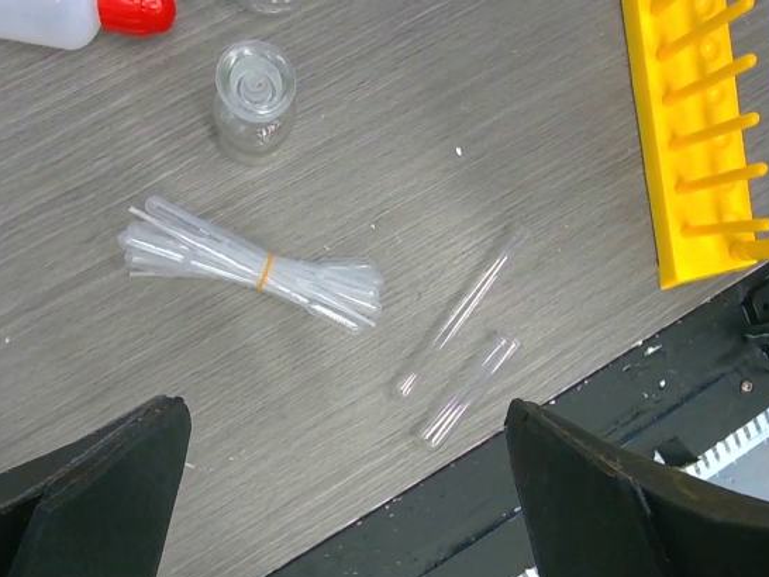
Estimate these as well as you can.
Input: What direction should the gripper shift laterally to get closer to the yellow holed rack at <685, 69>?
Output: Right.
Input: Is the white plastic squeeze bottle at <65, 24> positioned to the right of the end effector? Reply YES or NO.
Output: NO.
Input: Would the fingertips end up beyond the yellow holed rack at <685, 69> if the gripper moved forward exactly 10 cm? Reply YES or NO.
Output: NO.
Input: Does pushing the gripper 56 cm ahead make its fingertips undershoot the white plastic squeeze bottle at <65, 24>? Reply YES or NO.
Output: NO.
